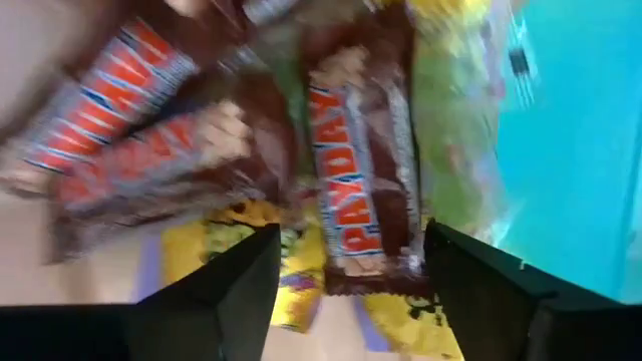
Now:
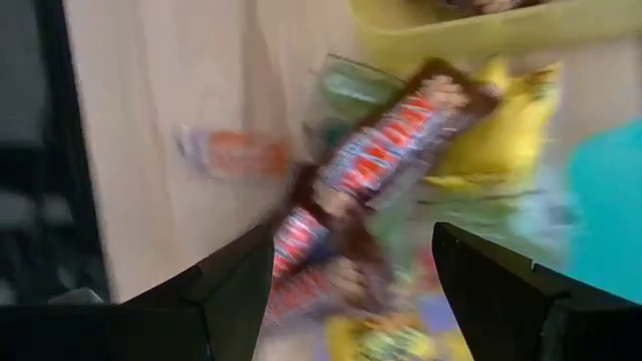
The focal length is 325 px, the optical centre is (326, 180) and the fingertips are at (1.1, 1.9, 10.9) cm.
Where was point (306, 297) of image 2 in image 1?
[161, 158]
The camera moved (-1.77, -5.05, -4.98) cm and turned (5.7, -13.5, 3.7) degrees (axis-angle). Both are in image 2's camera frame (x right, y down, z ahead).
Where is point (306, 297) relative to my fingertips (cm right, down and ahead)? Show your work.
In image 1: (161, 158)
Lens distortion: small
With the camera's turn undone = (161, 158) rotated by (-5.7, 13.5, -3.7) degrees = (249, 198)
Disparity in y = 198 - 297 = -99 px
Pixels from centre = 198 - 180 = 18 px
Depth = (focal length * move down - pixels from centre * move ahead) / disparity = (325 * (-5.05) - 18 * (-4.98)) / (-99) = (-1641.25 - (-89.64)) / (-99) = -1551.61 / (-99) = 15.7 cm
Right of the camera = (x - centre x) * depth / focal length = (306 - 326) * 15.7 / 325 = -1.0 cm
Down from the camera = (y - centre y) * depth / focal length = (297 - 180) * 15.7 / 325 = 5.7 cm
From the fingertips = (right, down, depth) - fingertips = (-1.0, 5.7, 15.7) - (1.1, 1.9, 10.9) = (-2.1, 3.8, 4.8) cm
Is that point where the fingertips would close? no
